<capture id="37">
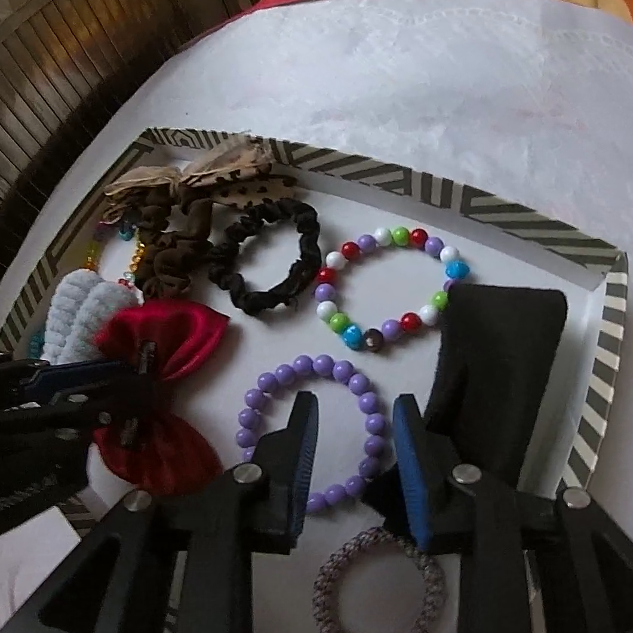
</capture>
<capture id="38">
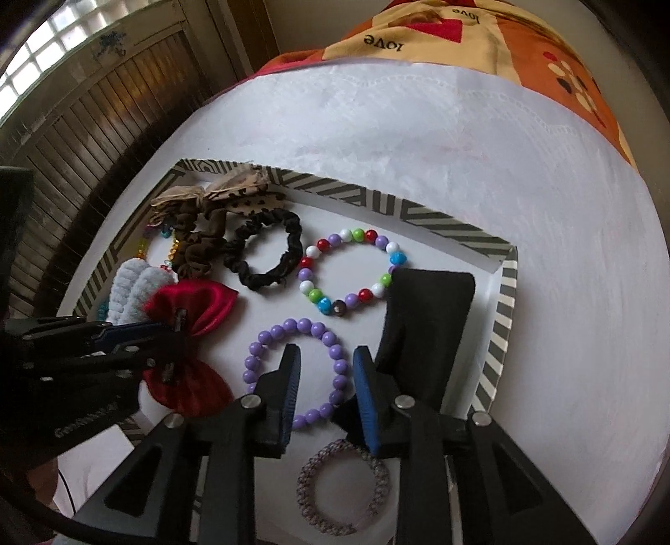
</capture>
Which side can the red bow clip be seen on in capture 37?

left

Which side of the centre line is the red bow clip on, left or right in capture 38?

left

